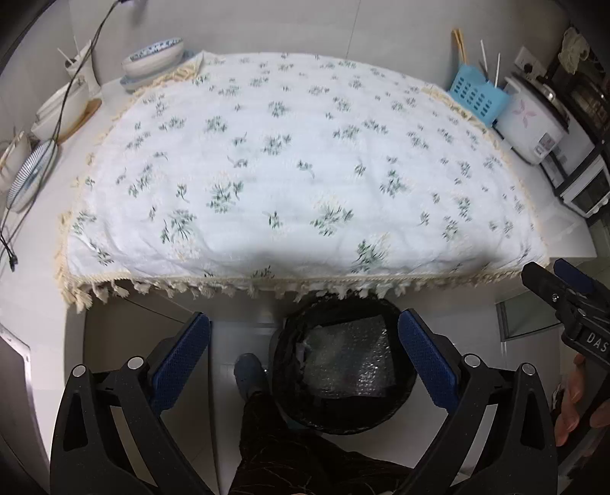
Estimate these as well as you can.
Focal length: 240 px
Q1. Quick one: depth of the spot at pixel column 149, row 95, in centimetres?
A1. 30.7

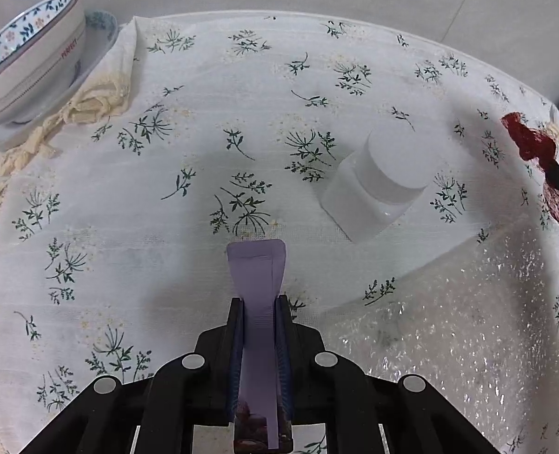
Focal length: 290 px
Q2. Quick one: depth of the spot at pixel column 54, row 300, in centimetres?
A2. 14.2

